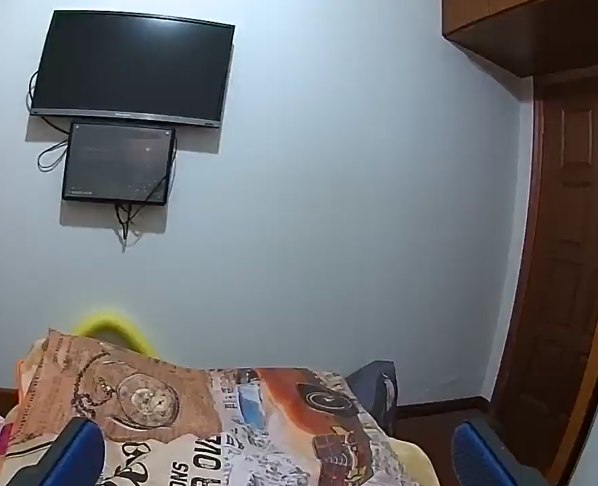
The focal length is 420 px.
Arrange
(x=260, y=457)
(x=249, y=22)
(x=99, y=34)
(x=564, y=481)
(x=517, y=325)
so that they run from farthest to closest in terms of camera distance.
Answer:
(x=517, y=325) > (x=249, y=22) > (x=99, y=34) > (x=564, y=481) > (x=260, y=457)

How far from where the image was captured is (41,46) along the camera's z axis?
127.9 cm

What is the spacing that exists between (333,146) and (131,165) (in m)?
0.833

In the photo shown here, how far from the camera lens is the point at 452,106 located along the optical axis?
1.971 metres

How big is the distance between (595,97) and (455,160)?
2.936ft

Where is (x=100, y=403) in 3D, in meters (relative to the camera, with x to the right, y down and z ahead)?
(-0.367, 0.287, 0.662)

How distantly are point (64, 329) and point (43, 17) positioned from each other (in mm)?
1274

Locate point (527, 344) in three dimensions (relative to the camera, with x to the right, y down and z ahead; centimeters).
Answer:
(125.6, 51.1, 198.7)

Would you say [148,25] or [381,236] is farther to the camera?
[381,236]

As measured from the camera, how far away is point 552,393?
1751 millimetres

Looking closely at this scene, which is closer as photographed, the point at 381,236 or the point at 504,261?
the point at 381,236

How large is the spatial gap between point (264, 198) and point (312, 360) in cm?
73.9

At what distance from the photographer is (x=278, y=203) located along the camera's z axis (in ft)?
5.523

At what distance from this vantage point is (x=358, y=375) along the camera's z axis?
67.92 inches

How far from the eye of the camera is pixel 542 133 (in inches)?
80.11

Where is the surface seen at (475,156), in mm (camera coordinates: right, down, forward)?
(932, -479, 2050)

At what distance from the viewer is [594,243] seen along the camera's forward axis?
65.76 inches

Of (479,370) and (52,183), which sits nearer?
(52,183)

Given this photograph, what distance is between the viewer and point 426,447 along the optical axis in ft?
5.751

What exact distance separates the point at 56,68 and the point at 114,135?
36.4 centimetres

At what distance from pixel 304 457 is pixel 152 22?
5.011ft

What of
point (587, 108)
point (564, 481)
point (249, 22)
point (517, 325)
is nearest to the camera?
point (564, 481)

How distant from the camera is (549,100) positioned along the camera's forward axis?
1982 millimetres
